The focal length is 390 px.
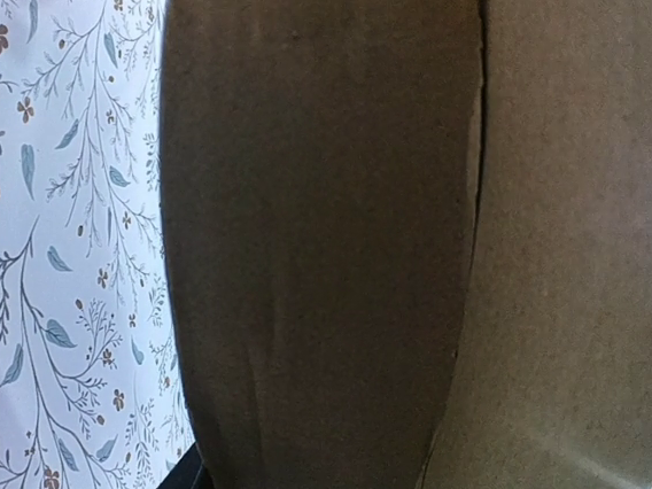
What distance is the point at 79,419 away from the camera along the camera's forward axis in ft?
0.654

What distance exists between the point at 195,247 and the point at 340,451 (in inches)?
1.65

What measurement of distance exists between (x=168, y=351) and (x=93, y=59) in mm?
274

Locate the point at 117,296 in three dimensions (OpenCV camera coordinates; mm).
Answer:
(-161, 41, 273)

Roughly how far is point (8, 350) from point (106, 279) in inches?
4.43

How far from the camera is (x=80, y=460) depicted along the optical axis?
18.9cm

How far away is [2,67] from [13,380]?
6.56 inches

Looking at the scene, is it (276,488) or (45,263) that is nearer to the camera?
(276,488)

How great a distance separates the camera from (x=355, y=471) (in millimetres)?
63

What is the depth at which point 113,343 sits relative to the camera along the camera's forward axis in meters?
0.257

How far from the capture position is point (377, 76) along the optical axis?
4.7 centimetres

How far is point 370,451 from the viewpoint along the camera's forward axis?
0.062 meters

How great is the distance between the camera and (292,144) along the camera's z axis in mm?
49

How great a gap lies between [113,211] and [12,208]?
11.3cm

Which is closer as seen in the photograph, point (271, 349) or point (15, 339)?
point (271, 349)

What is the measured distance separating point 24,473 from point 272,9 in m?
0.233

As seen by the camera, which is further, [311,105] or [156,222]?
[156,222]

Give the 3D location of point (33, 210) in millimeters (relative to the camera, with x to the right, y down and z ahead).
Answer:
(-166, -18, 180)

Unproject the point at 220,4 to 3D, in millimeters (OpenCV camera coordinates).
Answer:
(-14, -33, 45)

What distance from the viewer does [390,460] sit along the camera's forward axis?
63 millimetres

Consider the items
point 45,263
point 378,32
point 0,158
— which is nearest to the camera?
point 378,32

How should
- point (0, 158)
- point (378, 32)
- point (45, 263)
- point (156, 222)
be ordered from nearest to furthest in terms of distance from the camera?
1. point (378, 32)
2. point (0, 158)
3. point (45, 263)
4. point (156, 222)

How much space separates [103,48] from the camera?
0.823 ft
